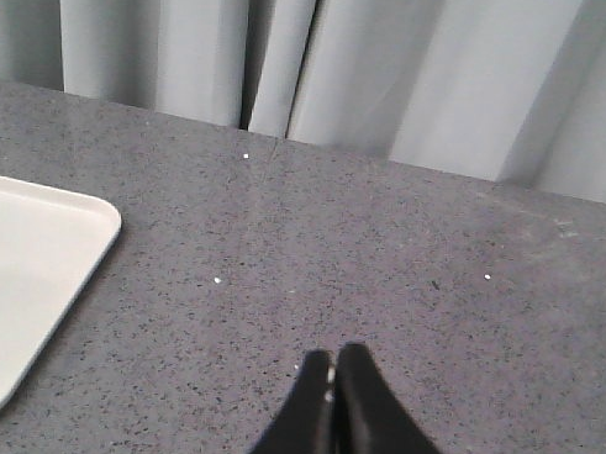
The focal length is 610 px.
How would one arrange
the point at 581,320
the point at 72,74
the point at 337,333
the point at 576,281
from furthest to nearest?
the point at 72,74 > the point at 576,281 > the point at 581,320 > the point at 337,333

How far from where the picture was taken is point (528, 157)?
0.67 meters

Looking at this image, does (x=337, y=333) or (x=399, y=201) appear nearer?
(x=337, y=333)

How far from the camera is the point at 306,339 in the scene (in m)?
0.44

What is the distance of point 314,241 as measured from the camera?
532mm

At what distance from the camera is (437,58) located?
623 millimetres

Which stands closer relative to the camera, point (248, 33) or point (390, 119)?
point (248, 33)

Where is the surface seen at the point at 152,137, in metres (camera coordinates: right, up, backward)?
(-0.151, 0.090, -0.619)

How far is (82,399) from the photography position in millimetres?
378

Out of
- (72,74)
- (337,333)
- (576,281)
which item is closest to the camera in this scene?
(337,333)

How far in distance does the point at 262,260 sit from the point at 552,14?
34.5 centimetres

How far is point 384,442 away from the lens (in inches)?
3.09

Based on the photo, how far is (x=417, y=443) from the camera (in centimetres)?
7.8

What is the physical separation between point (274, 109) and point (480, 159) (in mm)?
230

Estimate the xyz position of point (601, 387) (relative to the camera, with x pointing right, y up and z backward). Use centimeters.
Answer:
(22.4, -12.1, -44.8)

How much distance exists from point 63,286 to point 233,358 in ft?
0.44

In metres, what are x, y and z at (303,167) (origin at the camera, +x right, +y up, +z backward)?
(0.000, 0.061, -0.620)

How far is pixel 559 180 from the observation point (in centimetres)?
69.1

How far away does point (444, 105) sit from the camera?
64.4 centimetres

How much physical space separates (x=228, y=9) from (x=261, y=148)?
138 millimetres

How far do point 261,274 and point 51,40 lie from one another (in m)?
0.39

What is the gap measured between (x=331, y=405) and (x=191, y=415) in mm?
312

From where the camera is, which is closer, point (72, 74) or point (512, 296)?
point (512, 296)
